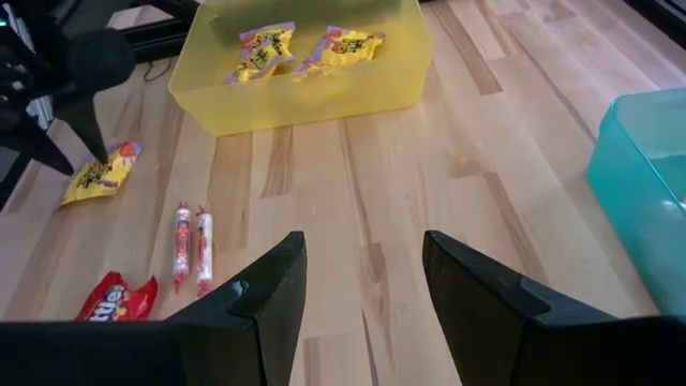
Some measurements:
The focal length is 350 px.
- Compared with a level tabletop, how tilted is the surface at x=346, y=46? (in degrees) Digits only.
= 3
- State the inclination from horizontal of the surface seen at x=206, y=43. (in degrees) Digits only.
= 78
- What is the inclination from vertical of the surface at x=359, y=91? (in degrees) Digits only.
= 2
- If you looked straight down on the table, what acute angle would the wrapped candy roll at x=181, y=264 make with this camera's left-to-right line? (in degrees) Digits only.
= 76
